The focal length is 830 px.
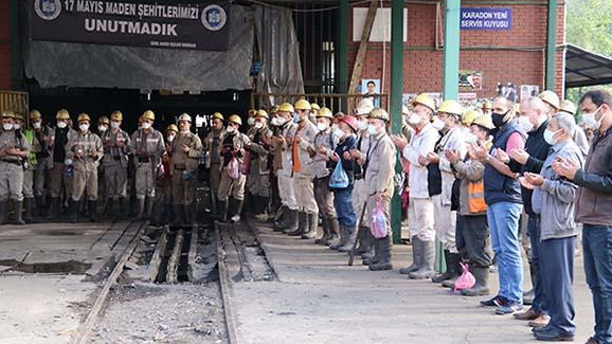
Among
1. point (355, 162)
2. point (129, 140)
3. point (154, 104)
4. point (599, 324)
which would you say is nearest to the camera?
point (599, 324)

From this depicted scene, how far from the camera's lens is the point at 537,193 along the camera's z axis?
22.4 feet

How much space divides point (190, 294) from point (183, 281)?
121 centimetres

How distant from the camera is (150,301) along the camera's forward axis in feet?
29.3

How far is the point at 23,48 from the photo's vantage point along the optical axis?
1607 cm

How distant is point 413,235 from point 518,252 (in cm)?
227

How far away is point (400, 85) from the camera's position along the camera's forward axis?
40.9 ft

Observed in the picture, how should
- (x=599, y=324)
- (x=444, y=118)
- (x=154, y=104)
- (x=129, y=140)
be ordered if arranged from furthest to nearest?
(x=154, y=104) > (x=129, y=140) > (x=444, y=118) > (x=599, y=324)

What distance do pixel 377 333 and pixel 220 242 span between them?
609cm

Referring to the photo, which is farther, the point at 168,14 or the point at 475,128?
the point at 168,14

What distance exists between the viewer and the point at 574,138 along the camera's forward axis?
302 inches

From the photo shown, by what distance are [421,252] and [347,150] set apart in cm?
220

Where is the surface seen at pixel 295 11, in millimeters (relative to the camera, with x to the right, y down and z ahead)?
(-209, -3344, 17135)

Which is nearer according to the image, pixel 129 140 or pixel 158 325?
pixel 158 325

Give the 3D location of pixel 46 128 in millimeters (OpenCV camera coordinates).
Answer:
(-4990, -834, 15885)

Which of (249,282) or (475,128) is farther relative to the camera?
(249,282)

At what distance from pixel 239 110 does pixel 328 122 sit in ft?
28.9

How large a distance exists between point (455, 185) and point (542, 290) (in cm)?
165

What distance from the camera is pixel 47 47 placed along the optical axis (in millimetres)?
15819

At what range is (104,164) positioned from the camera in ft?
51.7

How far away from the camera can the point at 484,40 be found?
55.8 ft

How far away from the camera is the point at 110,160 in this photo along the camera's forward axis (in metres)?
15.7

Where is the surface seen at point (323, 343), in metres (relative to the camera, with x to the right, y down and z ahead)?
(0.14, 1.42, 6.82)
